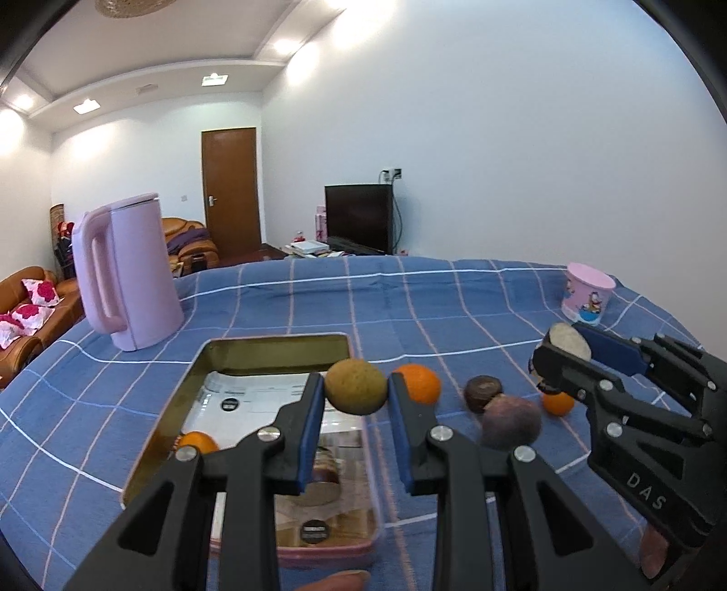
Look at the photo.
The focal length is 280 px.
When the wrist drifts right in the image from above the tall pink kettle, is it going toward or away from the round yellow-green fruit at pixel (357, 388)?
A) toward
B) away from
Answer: A
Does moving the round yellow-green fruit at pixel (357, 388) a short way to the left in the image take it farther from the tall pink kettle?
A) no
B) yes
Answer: A
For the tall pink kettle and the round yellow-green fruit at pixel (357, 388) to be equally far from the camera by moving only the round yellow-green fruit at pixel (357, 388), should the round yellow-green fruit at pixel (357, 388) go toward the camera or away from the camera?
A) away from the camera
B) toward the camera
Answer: A
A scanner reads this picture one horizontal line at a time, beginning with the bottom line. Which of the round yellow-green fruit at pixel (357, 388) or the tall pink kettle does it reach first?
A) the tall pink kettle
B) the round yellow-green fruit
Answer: B
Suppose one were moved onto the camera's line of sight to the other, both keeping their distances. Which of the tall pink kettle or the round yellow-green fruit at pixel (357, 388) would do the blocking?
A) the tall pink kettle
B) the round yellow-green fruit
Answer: B
